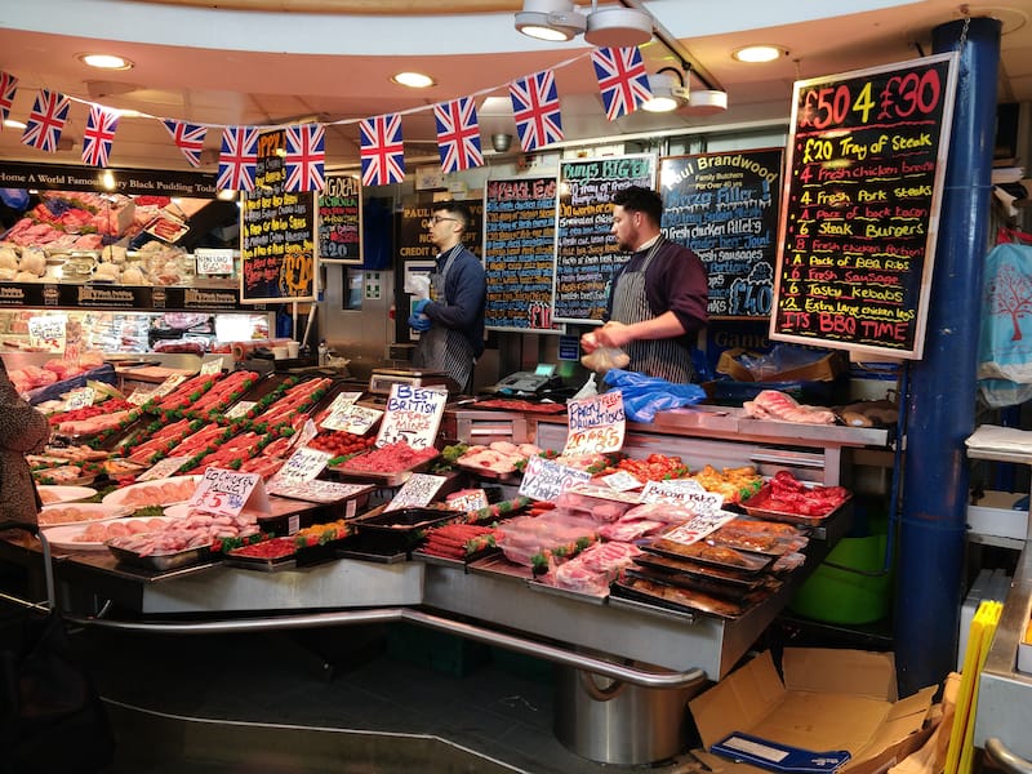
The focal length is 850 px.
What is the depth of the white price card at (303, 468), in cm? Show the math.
Endpoints: (311, 448), (275, 490)
Physical size ~ 32.1 cm
Size in the image = sqrt((311 - 275)**2 + (490 - 448)**2) = 55 px
Depth = focal length * physical size / size in the image = 850 * 32.1 / 55 = 496.1 cm
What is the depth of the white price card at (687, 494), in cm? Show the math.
Endpoints: (644, 486), (723, 503)
Physical size ~ 37.8 cm
Size in the image = sqrt((723 - 644)**2 + (503 - 486)**2) = 81 px
Depth = focal length * physical size / size in the image = 850 * 37.8 / 81 = 396.7 cm
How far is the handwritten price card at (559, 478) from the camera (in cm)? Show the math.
Endpoints: (528, 461), (588, 481)
Physical size ~ 32.4 cm
Size in the image = sqrt((588 - 528)**2 + (481 - 461)**2) = 63 px
Depth = focal length * physical size / size in the image = 850 * 32.4 / 63 = 437.1 cm
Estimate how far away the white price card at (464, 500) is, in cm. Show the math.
Endpoints: (445, 506), (487, 496)
Physical size ~ 21.8 cm
Size in the image = sqrt((487 - 445)**2 + (506 - 496)**2) = 43 px
Depth = focal length * physical size / size in the image = 850 * 21.8 / 43 = 430.9 cm
